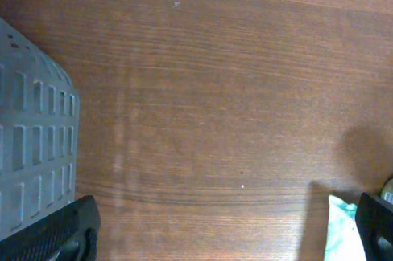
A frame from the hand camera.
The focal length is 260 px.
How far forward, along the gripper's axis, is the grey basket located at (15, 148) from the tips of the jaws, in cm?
About 7.5cm
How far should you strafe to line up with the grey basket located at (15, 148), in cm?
14.2cm to the left
